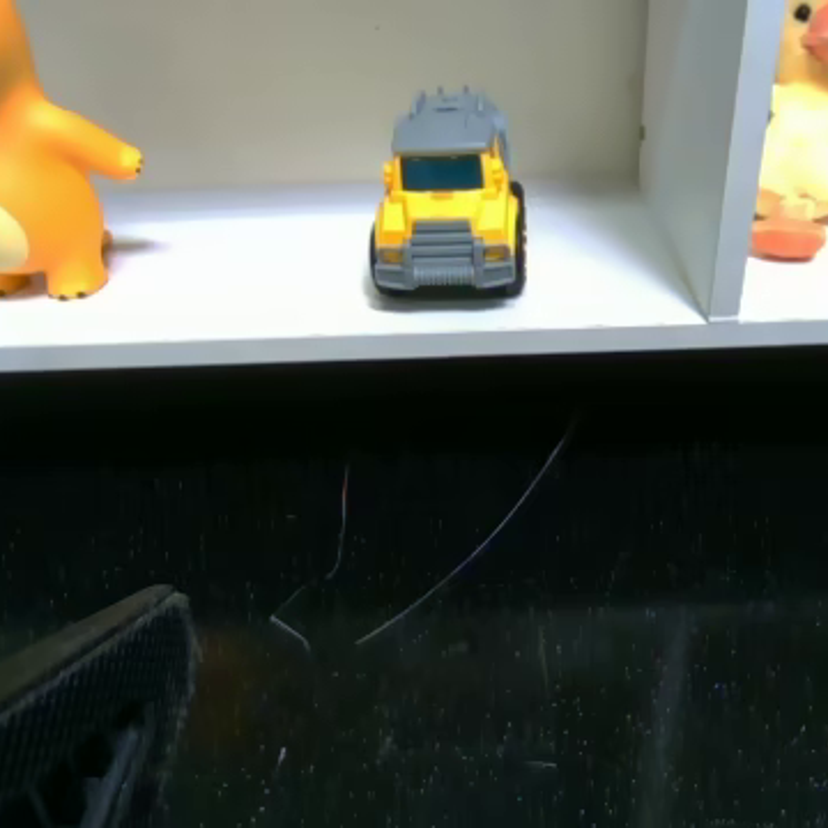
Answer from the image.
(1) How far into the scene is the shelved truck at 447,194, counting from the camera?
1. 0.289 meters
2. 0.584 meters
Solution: 1
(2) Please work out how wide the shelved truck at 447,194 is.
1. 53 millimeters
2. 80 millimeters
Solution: 1
